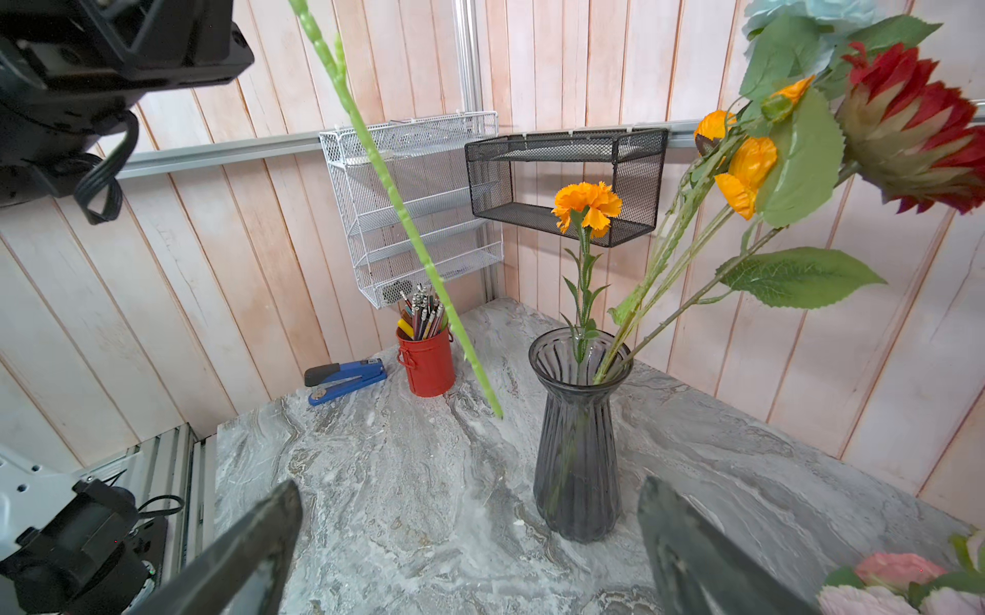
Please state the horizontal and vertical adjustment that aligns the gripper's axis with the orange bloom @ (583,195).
Right by 115 mm / up by 20 mm
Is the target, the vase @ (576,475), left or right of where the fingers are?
Right
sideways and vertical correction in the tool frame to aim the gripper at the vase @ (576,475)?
Right by 103 mm / down by 213 mm
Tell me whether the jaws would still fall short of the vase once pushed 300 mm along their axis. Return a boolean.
False
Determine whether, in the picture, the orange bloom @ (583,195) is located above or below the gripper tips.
Above
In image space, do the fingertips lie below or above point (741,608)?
Above
